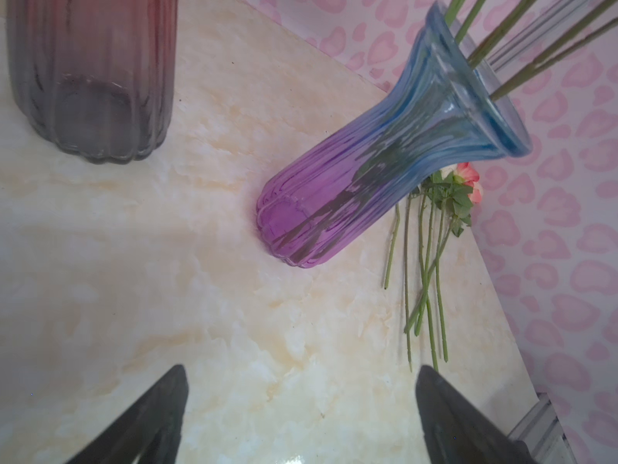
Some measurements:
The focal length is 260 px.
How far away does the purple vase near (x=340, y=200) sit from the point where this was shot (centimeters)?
22.1 centimetres
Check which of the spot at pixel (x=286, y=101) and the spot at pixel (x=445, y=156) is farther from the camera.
the spot at pixel (x=286, y=101)
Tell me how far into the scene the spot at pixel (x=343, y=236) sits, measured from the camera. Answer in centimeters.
24.7 centimetres
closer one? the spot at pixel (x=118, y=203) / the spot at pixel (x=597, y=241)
the spot at pixel (x=118, y=203)
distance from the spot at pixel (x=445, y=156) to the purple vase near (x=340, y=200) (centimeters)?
8.4 centimetres
